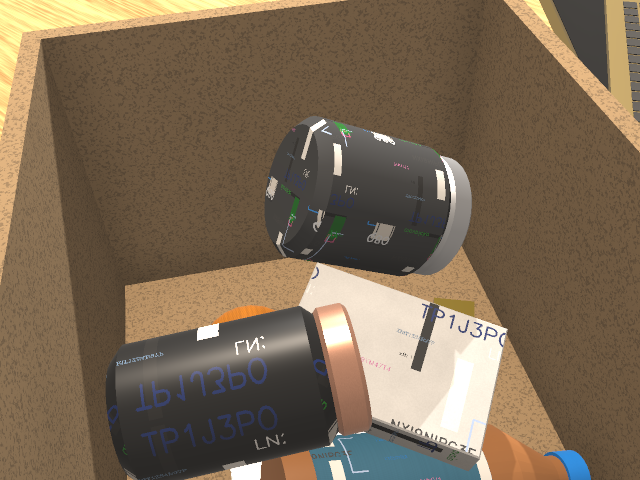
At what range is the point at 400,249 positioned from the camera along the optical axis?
37.6cm

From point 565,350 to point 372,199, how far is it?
16.4 centimetres

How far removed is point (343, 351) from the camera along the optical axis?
0.955ft

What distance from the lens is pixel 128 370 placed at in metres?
0.290

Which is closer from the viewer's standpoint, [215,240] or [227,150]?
[227,150]

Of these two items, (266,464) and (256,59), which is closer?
(266,464)

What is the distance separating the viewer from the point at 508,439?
375mm

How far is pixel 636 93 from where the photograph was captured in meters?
0.716

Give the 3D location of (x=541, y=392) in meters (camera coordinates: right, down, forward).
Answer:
(0.149, 0.103, 0.468)

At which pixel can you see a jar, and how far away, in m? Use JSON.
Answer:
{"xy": [236, 393], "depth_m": 0.283}

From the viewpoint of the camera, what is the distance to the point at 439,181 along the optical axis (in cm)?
37.8

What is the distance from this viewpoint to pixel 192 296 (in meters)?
0.550

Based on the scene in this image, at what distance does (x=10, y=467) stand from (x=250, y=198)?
305 mm

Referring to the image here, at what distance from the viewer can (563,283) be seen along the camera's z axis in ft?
1.344

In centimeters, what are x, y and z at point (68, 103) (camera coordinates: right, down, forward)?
(-15.9, -8.7, 44.1)

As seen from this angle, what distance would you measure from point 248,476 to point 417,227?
18.9cm

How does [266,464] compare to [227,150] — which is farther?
[227,150]

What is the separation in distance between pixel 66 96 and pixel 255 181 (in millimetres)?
144
